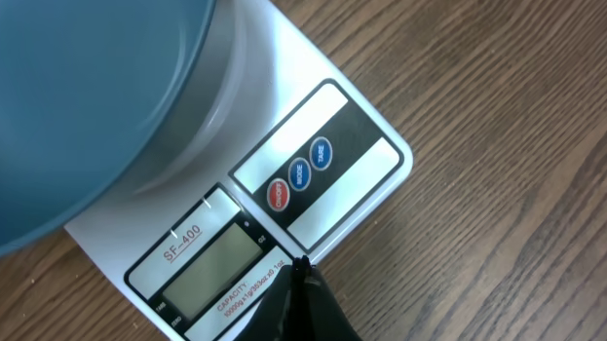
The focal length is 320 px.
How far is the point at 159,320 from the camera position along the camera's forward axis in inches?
6.18

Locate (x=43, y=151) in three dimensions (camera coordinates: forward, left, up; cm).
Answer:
(13.6, 11.3, 0.8)

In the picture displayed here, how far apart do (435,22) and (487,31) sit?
0.093 feet

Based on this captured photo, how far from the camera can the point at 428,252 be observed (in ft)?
0.55

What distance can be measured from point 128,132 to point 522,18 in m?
0.21

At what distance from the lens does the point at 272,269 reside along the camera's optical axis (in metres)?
0.16

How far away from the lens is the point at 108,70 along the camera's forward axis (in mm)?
141

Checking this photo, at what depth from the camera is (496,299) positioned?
0.16m

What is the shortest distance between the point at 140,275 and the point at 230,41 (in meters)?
0.12

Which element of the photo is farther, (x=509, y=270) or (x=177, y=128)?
(x=509, y=270)

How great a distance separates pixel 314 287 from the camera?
0.253 ft

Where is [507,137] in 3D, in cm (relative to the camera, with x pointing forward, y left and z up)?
(16.7, -10.8, 1.7)

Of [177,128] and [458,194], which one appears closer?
[177,128]

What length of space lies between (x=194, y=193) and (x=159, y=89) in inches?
1.98

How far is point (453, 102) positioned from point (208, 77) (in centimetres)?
12.6

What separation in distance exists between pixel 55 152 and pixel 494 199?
0.21 meters

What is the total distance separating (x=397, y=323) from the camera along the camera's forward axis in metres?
0.17

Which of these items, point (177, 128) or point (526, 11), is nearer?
point (177, 128)

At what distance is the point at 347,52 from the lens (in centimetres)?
17.4

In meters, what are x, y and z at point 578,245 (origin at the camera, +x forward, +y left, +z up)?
(0.163, -0.143, -0.039)

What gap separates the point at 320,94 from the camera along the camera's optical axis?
15.3 centimetres
